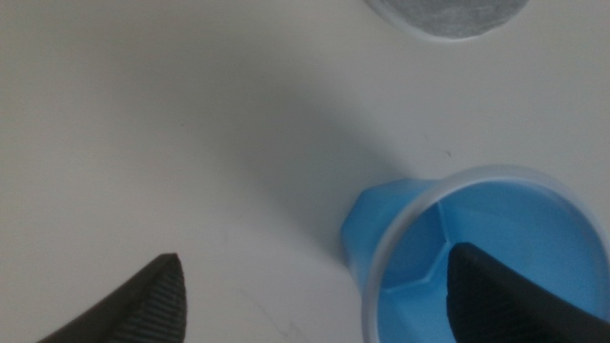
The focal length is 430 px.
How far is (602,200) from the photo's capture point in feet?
0.646

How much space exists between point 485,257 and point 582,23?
0.146 meters

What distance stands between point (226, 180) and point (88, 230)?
54 mm

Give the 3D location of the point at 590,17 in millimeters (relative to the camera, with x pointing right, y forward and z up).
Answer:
(128, 193, 69)

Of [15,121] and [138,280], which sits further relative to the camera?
[15,121]

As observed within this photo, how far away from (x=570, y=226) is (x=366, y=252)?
86 mm

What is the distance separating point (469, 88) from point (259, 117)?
0.296 ft

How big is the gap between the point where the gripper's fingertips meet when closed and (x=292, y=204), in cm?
5.8

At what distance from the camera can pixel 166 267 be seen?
0.353 feet

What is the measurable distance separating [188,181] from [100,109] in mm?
41

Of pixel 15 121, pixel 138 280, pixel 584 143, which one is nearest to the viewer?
pixel 138 280

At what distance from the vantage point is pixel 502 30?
18.6cm

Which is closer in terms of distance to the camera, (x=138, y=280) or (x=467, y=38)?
(x=138, y=280)

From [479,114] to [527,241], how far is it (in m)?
0.056

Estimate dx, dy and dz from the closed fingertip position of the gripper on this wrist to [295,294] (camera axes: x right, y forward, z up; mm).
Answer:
(-8, 56, -19)

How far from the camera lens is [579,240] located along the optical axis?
0.589 ft

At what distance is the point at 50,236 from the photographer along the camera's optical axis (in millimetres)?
160

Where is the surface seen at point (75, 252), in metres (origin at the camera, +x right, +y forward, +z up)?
(-0.085, 0.161, -0.030)

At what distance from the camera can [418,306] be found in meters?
0.176

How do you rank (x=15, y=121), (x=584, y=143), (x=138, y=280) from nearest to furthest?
(x=138, y=280), (x=15, y=121), (x=584, y=143)

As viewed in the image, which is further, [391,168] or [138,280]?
[391,168]

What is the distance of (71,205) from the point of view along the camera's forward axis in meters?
0.161

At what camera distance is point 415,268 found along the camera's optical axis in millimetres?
180

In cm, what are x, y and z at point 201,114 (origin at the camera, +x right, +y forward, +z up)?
(-4.0, 16.7, 2.2)

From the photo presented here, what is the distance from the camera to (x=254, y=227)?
0.172 m

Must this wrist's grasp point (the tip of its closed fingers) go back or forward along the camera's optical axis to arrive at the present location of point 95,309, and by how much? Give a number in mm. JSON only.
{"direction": "back", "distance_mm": 31}

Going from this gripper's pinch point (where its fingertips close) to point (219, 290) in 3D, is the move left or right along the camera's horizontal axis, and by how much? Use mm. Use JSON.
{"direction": "left", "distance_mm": 37}
